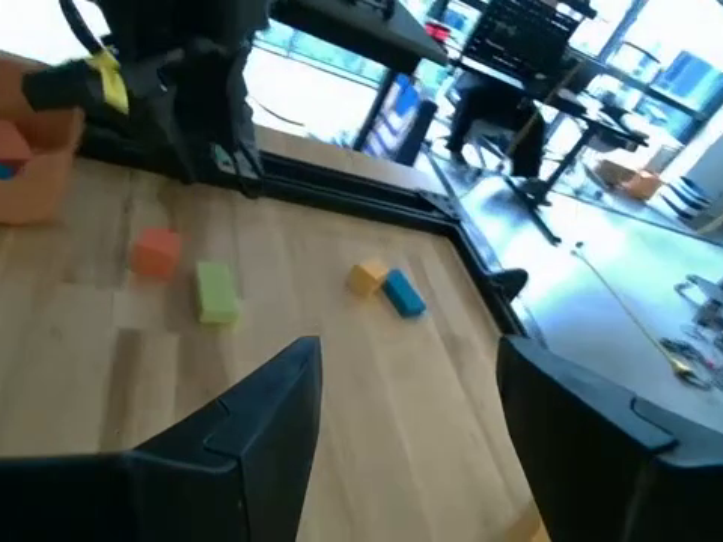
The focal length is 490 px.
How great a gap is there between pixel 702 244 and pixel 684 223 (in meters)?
0.272

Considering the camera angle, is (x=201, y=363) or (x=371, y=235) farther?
(x=371, y=235)

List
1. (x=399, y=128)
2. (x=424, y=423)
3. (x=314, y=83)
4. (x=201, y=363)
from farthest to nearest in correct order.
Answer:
(x=314, y=83)
(x=399, y=128)
(x=424, y=423)
(x=201, y=363)

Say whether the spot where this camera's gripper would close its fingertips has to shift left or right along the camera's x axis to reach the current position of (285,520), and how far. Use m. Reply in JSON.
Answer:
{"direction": "left", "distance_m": 0.025}

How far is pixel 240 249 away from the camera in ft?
1.629

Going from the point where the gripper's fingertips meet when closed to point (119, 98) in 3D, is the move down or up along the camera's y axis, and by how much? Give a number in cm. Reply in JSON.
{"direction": "up", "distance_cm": 11.9}

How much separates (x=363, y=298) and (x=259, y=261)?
115 millimetres

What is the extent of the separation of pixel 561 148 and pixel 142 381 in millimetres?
3593

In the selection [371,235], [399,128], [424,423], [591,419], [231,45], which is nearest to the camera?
[591,419]

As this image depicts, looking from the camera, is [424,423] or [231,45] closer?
[231,45]

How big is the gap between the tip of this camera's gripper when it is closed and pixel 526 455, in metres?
0.030

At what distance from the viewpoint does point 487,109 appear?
2969 millimetres

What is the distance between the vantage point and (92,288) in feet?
1.274

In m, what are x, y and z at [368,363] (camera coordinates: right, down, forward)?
(0.007, 0.086, 0.455)

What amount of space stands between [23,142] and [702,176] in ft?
18.152

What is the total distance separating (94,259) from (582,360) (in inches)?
86.43

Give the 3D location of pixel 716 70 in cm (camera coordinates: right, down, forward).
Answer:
(303.8, -172.3, 410.2)

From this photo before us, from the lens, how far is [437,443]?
41.9 cm

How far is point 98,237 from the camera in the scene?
429 millimetres

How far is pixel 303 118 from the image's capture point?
9.170 feet

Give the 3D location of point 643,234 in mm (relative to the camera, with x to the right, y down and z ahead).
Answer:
(2324, -303, 3966)

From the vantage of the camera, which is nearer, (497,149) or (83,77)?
(83,77)

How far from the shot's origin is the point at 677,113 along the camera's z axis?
4.317m

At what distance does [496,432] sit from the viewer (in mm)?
458

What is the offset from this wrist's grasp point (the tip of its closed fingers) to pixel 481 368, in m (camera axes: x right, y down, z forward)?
(0.115, 0.084, 0.409)

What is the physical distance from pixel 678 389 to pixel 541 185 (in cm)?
163.6

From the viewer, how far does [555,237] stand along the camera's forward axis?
3.108 metres
